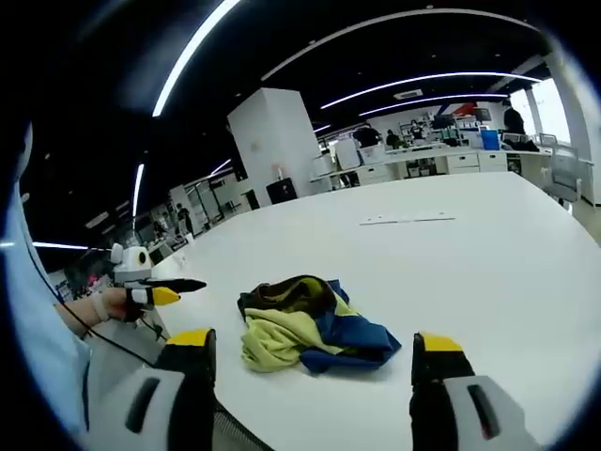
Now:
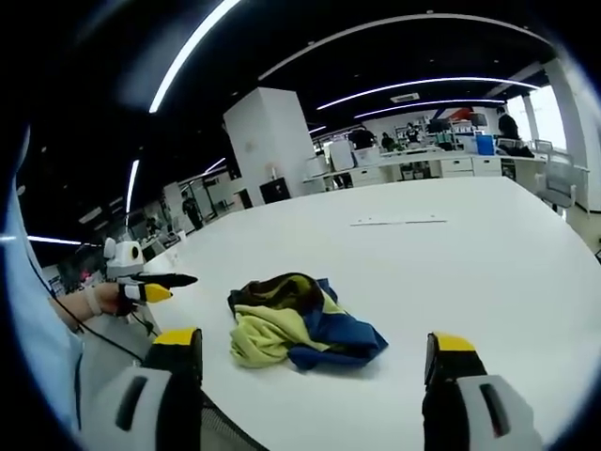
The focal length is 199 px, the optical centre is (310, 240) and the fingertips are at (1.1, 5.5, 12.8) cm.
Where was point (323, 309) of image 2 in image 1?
[335, 312]
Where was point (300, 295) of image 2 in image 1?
[312, 298]
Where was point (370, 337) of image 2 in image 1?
[383, 339]
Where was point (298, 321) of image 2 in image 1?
[310, 324]
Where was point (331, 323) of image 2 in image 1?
[344, 326]
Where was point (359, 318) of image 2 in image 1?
[371, 320]
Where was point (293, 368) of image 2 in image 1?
[305, 372]
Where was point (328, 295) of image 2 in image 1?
[340, 297]
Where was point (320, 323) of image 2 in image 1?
[333, 326]
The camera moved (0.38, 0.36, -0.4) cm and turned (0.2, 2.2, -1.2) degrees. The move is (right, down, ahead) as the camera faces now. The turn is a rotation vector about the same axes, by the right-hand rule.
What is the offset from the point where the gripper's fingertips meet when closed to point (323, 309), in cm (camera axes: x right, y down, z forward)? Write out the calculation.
In image 1: (335, 312)
Lens distortion: small
With the camera's turn undone = (335, 312) rotated by (-0.2, -2.2, 1.2) degrees = (326, 313)
Shift in y = 313 - 309 = 4 px, too small to triangulate
Estimated depth ≈ 25.4 cm
Right of the camera ≈ 1.6 cm
Down from the camera ≈ 9.3 cm
Offset = (right, down, depth) - fingertips = (1.6, 9.3, 25.4) - (1.1, 5.5, 12.8) = (0.5, 3.8, 12.6) cm
Between the fingers? no
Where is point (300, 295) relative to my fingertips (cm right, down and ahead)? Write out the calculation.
In image 1: (312, 298)
Lens distortion: small
With the camera's turn undone = (312, 298) rotated by (-0.2, -2.2, 1.2) degrees = (303, 299)
Shift in y = 299 - 295 = 4 px, too small to triangulate
Estimated depth ≈ 27.0 cm
Right of the camera ≈ -1.4 cm
Down from the camera ≈ 7.7 cm
Offset = (right, down, depth) - fingertips = (-1.4, 7.7, 27.0) - (1.1, 5.5, 12.8) = (-2.5, 2.2, 14.2) cm
Between the fingers? no
